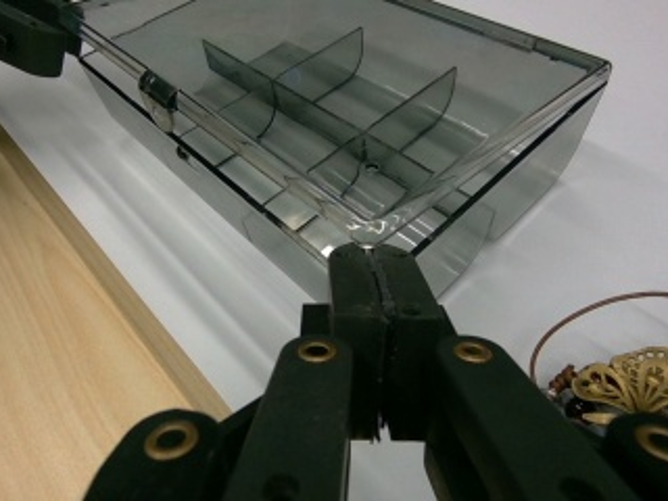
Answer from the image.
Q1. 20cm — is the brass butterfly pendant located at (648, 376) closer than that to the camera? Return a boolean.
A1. true

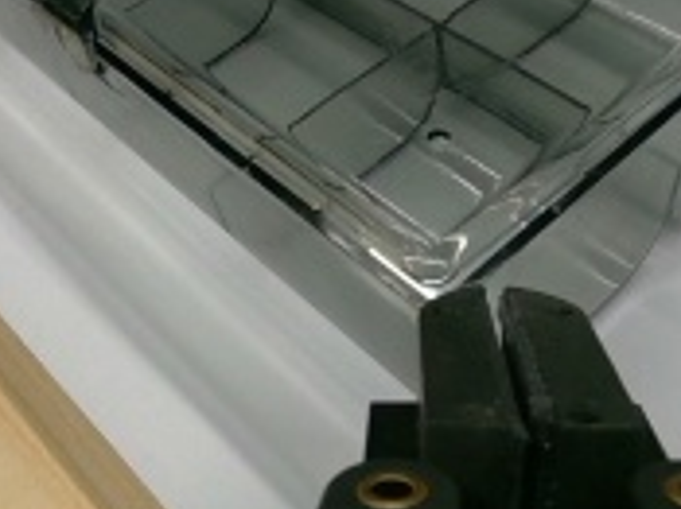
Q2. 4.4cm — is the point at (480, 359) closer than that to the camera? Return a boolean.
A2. false

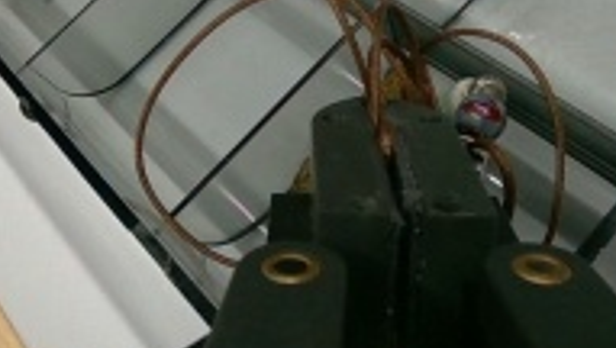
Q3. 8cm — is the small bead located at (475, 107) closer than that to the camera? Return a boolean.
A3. false

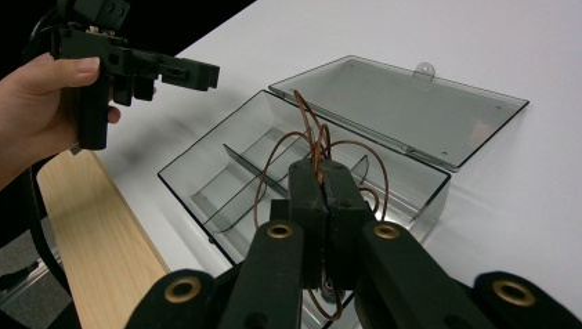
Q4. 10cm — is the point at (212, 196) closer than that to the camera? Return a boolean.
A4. false

